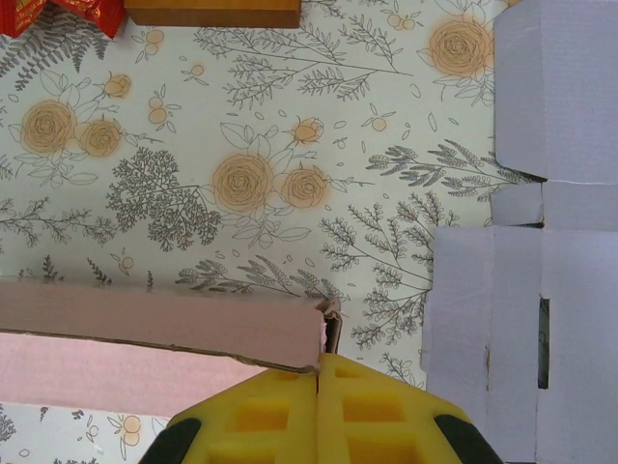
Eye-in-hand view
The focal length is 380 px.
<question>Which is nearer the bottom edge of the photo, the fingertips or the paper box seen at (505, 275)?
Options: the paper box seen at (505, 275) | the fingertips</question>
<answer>the fingertips</answer>
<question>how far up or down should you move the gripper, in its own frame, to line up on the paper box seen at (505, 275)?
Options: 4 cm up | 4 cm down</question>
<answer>4 cm down</answer>
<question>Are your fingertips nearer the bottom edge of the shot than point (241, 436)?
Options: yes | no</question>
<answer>no</answer>
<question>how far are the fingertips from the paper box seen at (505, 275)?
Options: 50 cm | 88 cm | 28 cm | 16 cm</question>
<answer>16 cm</answer>
